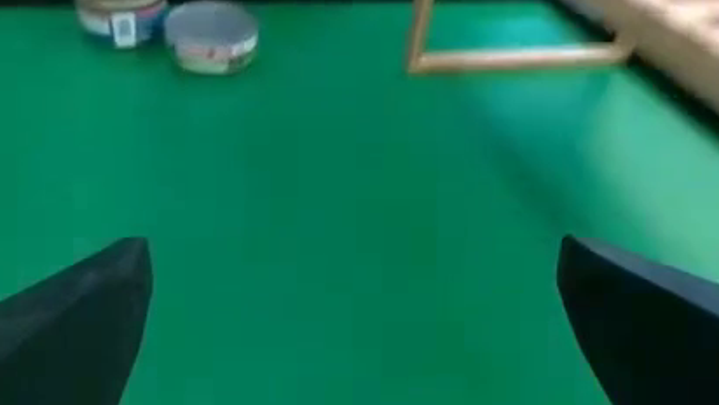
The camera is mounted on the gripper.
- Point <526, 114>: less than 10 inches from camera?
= No.
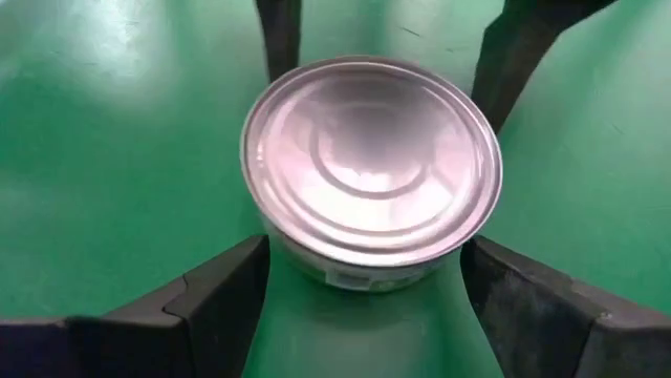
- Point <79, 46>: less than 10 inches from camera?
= Yes.
